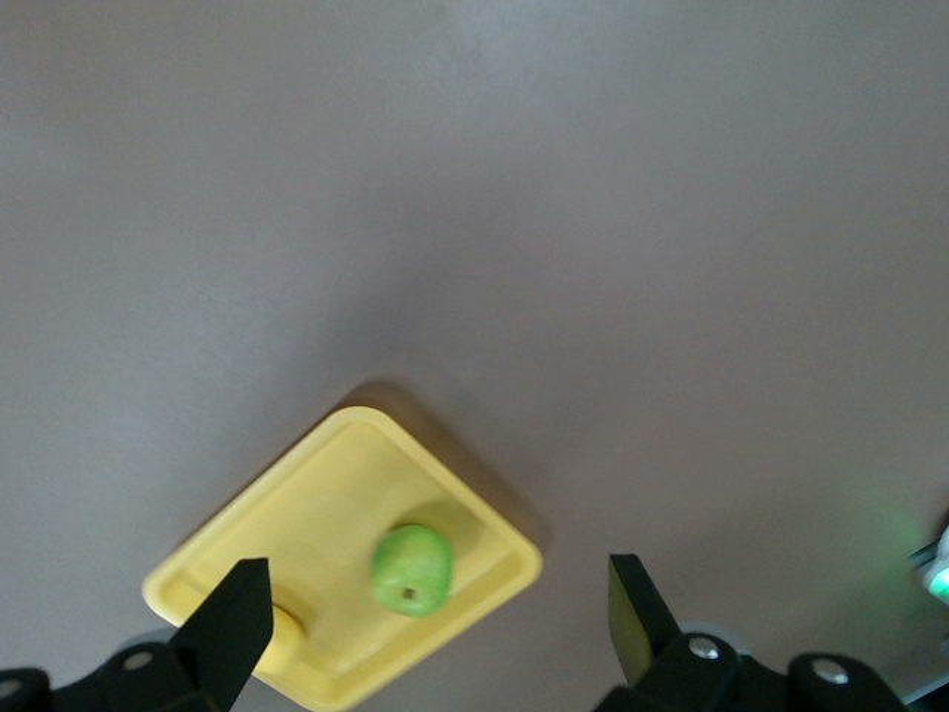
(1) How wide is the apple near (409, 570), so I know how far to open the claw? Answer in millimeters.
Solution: About 76 millimeters, judging by the image.
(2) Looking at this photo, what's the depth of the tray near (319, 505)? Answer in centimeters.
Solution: Estimated at 56.7 centimeters.
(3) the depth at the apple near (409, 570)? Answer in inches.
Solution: Depth: 20.5 inches.
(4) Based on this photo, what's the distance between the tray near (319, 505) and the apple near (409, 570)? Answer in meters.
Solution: Estimated: 0.116 meters.
